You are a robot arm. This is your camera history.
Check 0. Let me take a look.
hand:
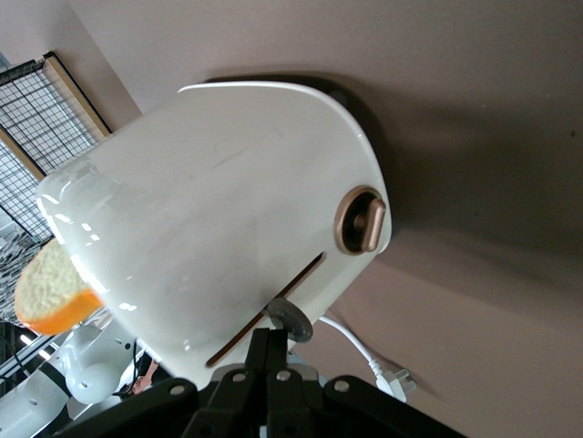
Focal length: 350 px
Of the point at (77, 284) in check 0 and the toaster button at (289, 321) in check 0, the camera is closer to the toaster button at (289, 321) in check 0.
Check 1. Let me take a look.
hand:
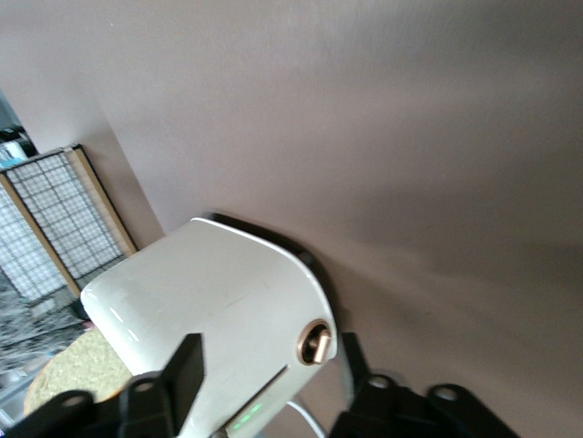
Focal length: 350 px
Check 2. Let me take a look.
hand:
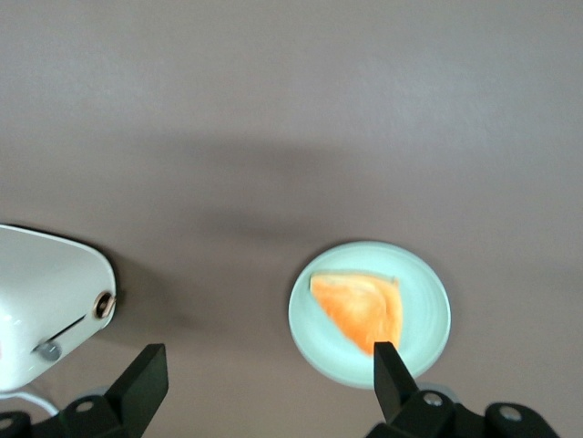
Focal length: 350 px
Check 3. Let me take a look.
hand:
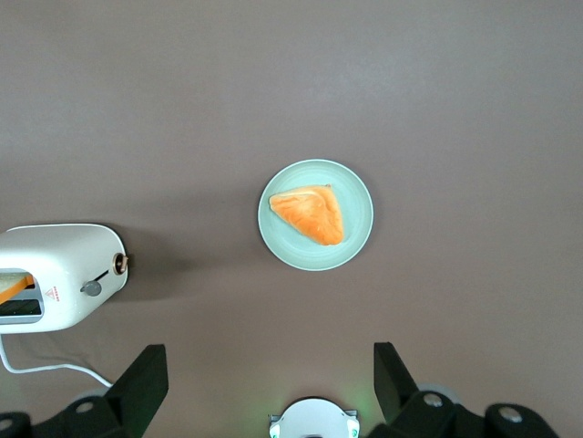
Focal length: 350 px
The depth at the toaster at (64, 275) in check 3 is fifty centimetres.
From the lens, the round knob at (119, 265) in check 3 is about sixty-two centimetres away.
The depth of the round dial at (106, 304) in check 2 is forty-eight centimetres.
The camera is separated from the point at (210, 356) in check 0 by fifteen centimetres.
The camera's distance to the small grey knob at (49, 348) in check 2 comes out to thirty-eight centimetres.
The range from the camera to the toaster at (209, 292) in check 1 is twenty-eight centimetres.
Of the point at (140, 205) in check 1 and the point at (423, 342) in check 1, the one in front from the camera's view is the point at (423, 342) in check 1.
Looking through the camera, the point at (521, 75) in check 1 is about fourteen centimetres away.
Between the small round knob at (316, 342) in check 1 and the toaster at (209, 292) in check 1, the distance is ten centimetres.
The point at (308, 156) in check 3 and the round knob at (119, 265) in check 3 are thirty-eight centimetres apart.
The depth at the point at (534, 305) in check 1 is nineteen centimetres.
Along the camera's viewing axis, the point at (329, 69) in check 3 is fifty-seven centimetres out.
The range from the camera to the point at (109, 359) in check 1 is thirty centimetres.
